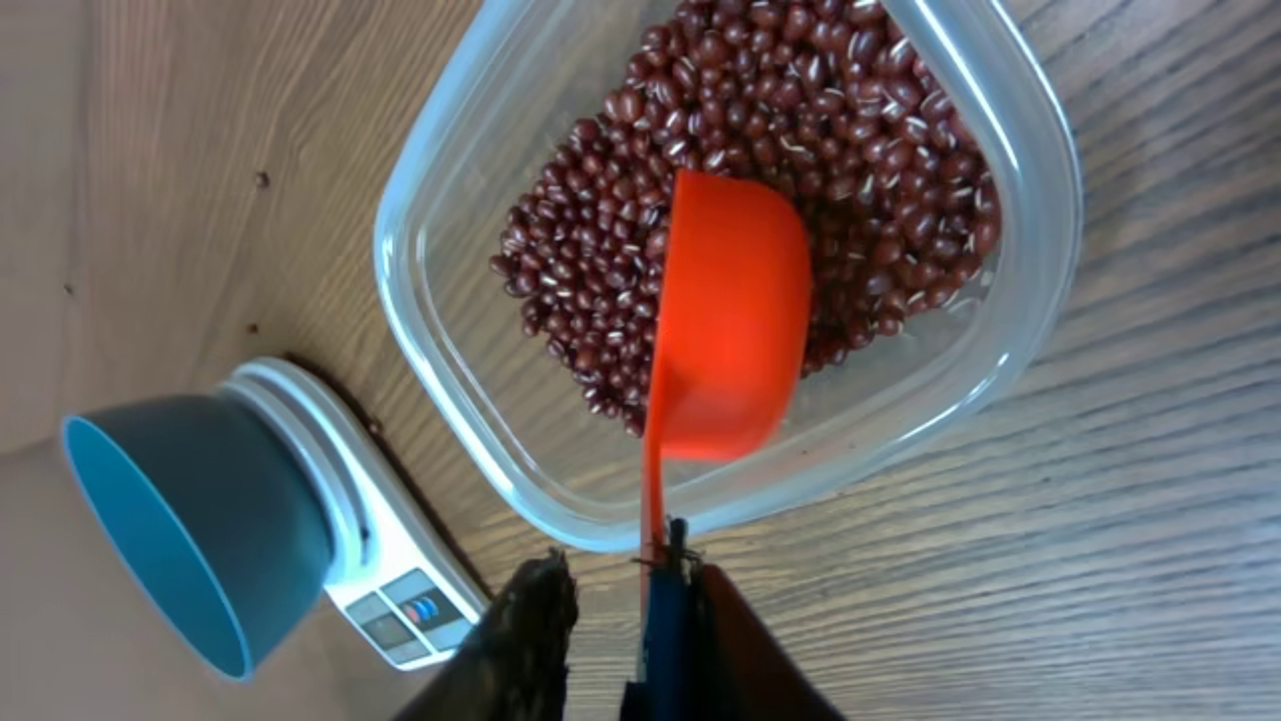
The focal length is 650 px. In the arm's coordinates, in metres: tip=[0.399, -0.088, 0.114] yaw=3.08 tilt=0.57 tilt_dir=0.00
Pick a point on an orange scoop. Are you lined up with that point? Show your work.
Orange scoop: pixel (735, 277)
Where the gripper would land: (756, 449)
Error right in the image ≈ -0.009 m
Error up in the image ≈ 0.033 m
Image right, in the arm's axes = (cos(yaw), sin(yaw)) = (cos(3.08), sin(3.08)) = (-0.998, 0.062)
Image up, in the arm's axes = (-sin(yaw), cos(yaw)) = (-0.062, -0.998)
Move = error right × image right + error up × image up = -0.009 × (-0.998, 0.062) + 0.033 × (-0.062, -0.998) = (0.007, -0.033) m
Target = tip + move = (0.399, -0.088) + (0.007, -0.033) = (0.406, -0.121) m
Length of the move = √(0.007² + (-0.033)²) = 0.034 m
Lined up (within 0.02 m)? 0.034 ≥ 0.02, so no
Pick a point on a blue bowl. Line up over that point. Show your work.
Blue bowl: pixel (189, 473)
Where the gripper would land: (756, 449)
Error right in the image ≈ -0.270 m
Error up in the image ≈ -0.110 m
Image right, in the arm's axes = (cos(yaw), sin(yaw)) = (cos(3.08), sin(3.08)) = (-0.998, 0.062)
Image up, in the arm's axes = (-sin(yaw), cos(yaw)) = (-0.062, -0.998)
Move = error right × image right + error up × image up = -0.270 × (-0.998, 0.062) + (-0.110) × (-0.062, -0.998) = (0.276, 0.093) m
Target = tip + move = (0.399, -0.088) + (0.276, 0.093) = (0.675, 0.005) m
Length of the move = √(0.276² + 0.093²) = 0.291 m
Lined up before the move (within 0.02 m)? 0.291 ≥ 0.02, so no
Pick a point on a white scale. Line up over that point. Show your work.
White scale: pixel (403, 589)
Where the gripper would land: (756, 449)
Error right in the image ≈ -0.230 m
Error up in the image ≈ -0.222 m
Image right, in the arm's axes = (cos(yaw), sin(yaw)) = (cos(3.08), sin(3.08)) = (-0.998, 0.062)
Image up, in the arm's axes = (-sin(yaw), cos(yaw)) = (-0.062, -0.998)
Move = error right × image right + error up × image up = -0.230 × (-0.998, 0.062) + (-0.222) × (-0.062, -0.998) = (0.243, 0.207) m
Target = tip + move = (0.399, -0.088) + (0.243, 0.207) = (0.642, 0.119) m
Length of the move = √(0.243² + 0.207²) = 0.319 m
Lined up before the move (within 0.02 m)? 0.319 ≥ 0.02, so no
